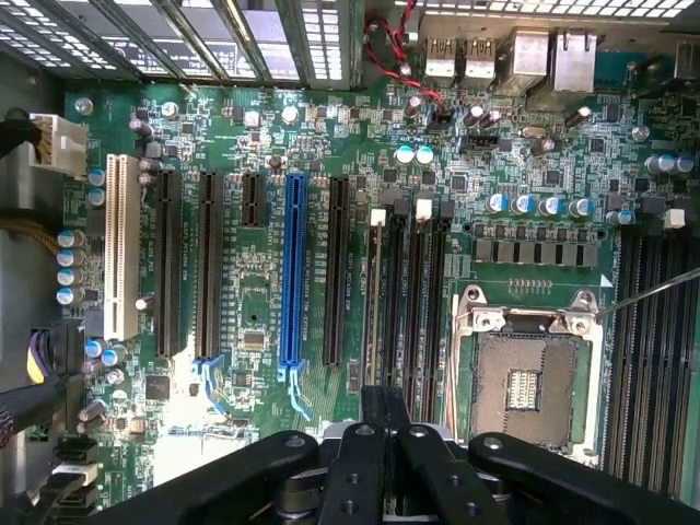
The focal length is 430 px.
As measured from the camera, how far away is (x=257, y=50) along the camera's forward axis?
17.1 cm

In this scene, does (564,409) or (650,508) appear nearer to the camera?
(650,508)

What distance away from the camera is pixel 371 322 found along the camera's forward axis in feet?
0.696

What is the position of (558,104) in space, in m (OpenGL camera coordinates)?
(0.097, 0.075, -0.197)

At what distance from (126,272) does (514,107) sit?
20.1cm

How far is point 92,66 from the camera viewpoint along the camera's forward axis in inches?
7.54

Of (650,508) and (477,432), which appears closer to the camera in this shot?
(650,508)

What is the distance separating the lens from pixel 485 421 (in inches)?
8.42

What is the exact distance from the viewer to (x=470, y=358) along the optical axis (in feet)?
0.698

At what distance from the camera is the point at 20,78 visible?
190mm

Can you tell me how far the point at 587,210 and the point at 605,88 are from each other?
0.061m

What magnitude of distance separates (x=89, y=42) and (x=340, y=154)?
11.2 cm

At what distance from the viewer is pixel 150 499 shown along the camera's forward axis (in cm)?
8.0

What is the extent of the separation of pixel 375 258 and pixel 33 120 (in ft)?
0.533

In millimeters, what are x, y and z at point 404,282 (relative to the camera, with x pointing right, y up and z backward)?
(27, -7, -210)

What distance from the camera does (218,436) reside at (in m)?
0.215

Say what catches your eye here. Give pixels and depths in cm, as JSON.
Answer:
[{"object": "bare processor socket", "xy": [525, 383], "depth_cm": 21.3}]
